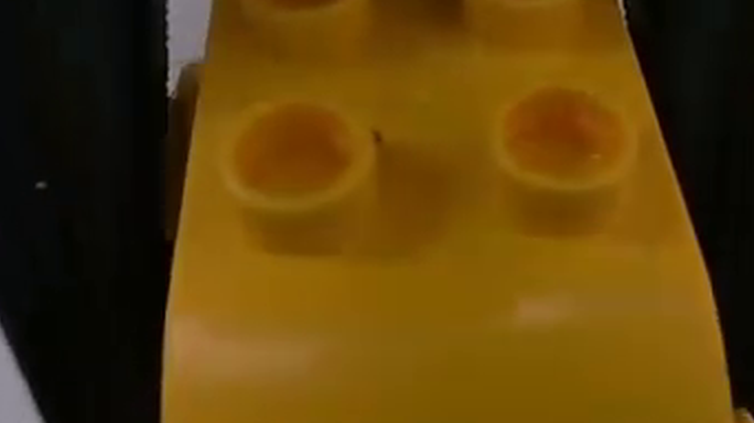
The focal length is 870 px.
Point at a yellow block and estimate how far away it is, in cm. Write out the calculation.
Position in the image: (450, 413)
Endpoints: (173, 278), (705, 274)
Span in pixels = √((705 - 173)² + (278 - 274)²) = 532 px
Physical span ≈ 3.4 cm
Depth = focal length · physical span / span in pixels = 870 · 3.4 / 532 = 5.6 cm
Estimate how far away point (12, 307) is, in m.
0.063
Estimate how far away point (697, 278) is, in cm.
5.5
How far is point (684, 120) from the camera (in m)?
0.075
